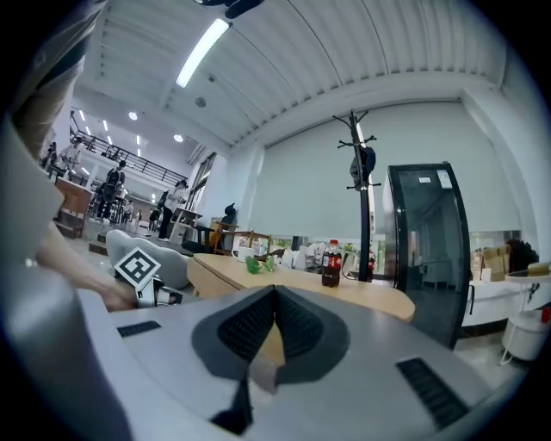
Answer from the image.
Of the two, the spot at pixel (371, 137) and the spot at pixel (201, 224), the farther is the spot at pixel (201, 224).
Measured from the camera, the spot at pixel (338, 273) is 40cm away.
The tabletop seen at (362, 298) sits 28cm from the camera.
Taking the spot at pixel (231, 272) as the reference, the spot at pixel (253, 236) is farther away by 76cm.
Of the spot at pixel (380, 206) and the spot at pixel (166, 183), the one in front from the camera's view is the spot at pixel (380, 206).
